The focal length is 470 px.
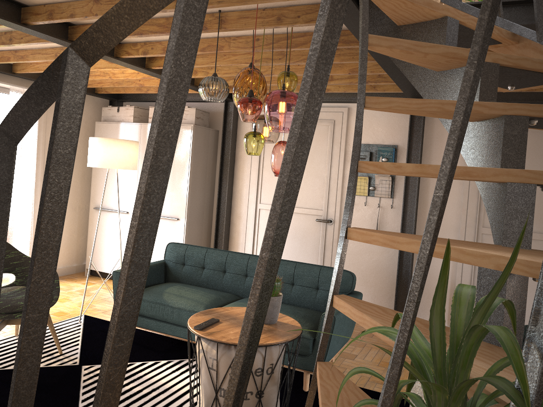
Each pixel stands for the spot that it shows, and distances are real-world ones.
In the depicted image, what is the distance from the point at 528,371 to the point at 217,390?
2.14 meters

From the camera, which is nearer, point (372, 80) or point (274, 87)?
point (372, 80)

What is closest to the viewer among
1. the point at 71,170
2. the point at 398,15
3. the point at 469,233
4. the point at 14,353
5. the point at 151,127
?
the point at 151,127

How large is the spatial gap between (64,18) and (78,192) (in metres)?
3.59

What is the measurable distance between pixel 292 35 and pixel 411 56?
5.32 feet

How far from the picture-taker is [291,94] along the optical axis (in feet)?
9.07

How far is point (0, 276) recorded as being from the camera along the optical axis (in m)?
0.91

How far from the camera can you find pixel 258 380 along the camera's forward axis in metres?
2.49

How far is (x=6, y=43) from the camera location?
3.80m

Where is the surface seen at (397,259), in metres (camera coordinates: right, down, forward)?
(1.34, 0.81, 4.98)

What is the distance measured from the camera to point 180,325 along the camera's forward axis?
3687mm

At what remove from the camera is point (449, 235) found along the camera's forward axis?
4769mm

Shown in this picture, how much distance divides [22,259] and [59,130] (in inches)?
143

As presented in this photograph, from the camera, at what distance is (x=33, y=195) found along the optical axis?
5467mm

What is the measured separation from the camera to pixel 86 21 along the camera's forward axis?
3.41m

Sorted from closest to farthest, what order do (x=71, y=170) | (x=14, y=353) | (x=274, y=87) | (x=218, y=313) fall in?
(x=71, y=170) → (x=218, y=313) → (x=14, y=353) → (x=274, y=87)

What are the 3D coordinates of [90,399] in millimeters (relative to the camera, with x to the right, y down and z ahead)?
(-1132, 1357, 2945)

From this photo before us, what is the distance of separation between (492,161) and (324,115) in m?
3.74

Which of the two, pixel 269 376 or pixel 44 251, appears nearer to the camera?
pixel 44 251

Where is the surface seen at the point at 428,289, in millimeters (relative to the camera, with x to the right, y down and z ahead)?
(1618, 1096, 4851)

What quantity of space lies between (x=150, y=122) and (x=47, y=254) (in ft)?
16.8

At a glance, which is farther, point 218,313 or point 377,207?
point 377,207

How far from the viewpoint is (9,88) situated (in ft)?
17.7
